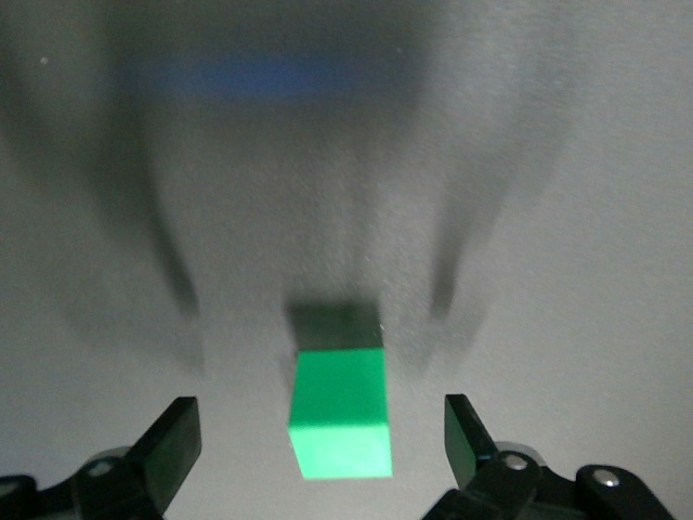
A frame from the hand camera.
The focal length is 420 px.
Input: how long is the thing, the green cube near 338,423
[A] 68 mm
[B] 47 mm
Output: B
